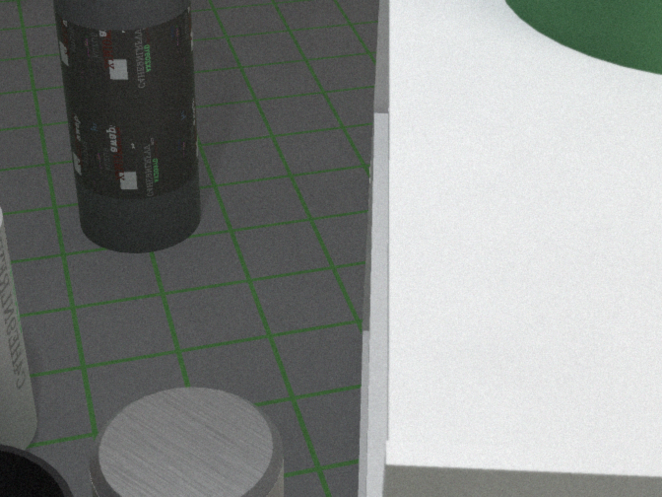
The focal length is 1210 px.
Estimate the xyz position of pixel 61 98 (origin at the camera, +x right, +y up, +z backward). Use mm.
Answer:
(-197, 110, -888)

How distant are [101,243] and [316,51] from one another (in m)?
0.293

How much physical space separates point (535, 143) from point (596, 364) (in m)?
0.083

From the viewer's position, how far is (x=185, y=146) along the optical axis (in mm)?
717

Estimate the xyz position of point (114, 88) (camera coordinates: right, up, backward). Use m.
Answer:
(-0.120, 0.089, -0.671)

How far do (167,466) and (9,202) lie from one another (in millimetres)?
374

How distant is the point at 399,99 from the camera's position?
0.323 meters

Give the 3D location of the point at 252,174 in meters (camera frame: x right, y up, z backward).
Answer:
(-0.053, 0.050, -0.814)

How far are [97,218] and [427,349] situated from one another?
1.696 ft

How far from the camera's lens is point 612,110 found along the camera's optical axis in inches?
12.64

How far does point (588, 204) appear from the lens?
285mm

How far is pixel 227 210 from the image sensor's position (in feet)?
2.556

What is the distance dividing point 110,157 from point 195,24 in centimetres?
31.9

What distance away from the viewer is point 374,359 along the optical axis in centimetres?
45.0

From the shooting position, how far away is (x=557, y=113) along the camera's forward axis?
31.9 centimetres

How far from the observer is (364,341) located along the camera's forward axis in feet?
2.202

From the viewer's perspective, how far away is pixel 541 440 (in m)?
0.223
